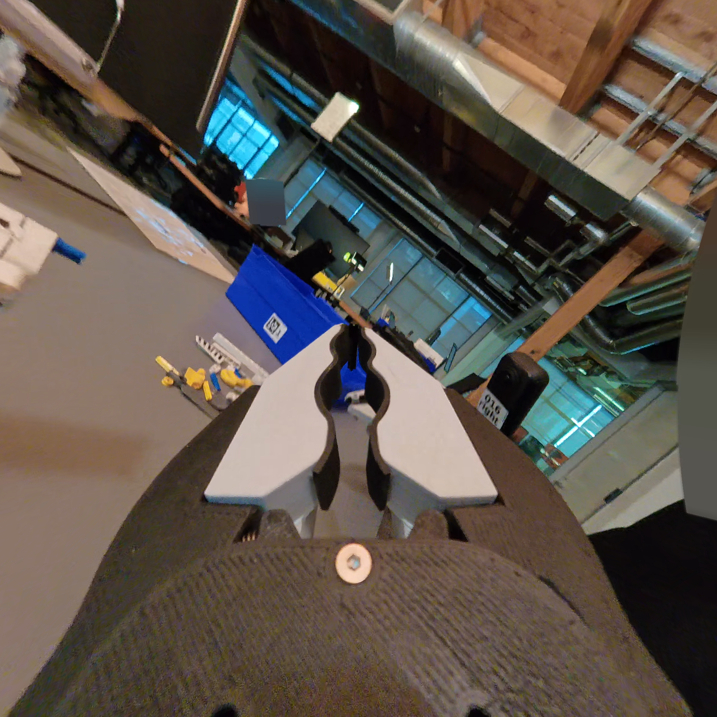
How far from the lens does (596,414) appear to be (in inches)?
181.90

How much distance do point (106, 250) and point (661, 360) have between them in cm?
460.6

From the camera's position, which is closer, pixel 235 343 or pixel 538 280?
pixel 235 343

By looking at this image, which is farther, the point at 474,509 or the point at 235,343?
the point at 235,343

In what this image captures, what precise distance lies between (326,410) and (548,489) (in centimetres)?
5.8

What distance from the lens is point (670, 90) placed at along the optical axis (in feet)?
7.046

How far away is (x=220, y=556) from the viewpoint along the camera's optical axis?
0.051 meters

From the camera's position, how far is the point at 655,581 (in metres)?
0.227

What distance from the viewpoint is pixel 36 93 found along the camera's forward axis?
10.880ft

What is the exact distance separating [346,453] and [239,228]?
258.5 centimetres

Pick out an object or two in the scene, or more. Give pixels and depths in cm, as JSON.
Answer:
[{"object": "thin black pin", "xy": [352, 351], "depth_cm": 12.8}, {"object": "grey table", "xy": [97, 368], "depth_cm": 20.3}]

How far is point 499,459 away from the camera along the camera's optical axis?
0.073m

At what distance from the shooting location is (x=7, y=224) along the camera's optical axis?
94 millimetres

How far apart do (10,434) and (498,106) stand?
3.119 m

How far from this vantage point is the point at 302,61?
4.739 m

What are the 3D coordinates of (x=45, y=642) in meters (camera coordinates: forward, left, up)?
(0.100, 0.105, -0.095)

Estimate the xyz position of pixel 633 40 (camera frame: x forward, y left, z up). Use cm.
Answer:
(203.9, -186.4, 215.5)

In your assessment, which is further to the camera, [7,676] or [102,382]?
[102,382]
